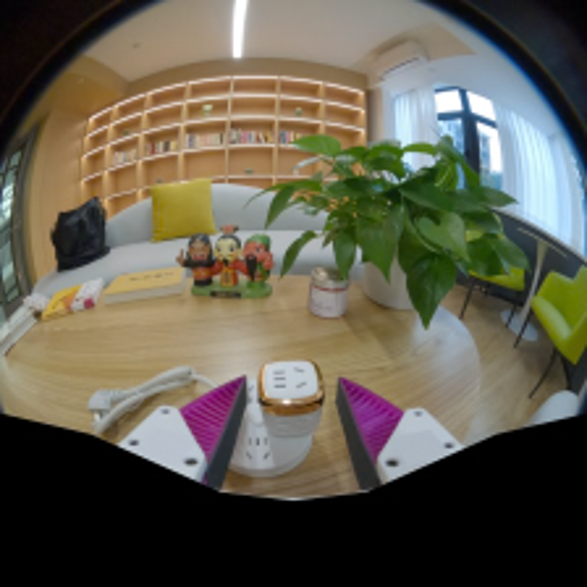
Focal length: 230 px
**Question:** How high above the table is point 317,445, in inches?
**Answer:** It's 0.0 in up.

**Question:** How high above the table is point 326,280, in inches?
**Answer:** It's 2.6 in up.

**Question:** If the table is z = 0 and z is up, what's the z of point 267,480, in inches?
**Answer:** It's 0.0 in up.

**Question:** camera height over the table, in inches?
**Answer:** The camera is at 8.2 in.

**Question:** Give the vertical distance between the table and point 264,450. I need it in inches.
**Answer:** Its height is 1.2 in.

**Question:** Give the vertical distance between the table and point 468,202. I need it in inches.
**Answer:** It's 9.1 in up.

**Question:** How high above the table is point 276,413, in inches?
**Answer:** Its height is 3.1 in.

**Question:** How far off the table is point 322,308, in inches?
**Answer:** It's 0.7 in up.

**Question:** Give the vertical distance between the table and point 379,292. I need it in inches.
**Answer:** It's 1.1 in up.

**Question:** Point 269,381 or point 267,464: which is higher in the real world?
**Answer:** Point 269,381 is higher.

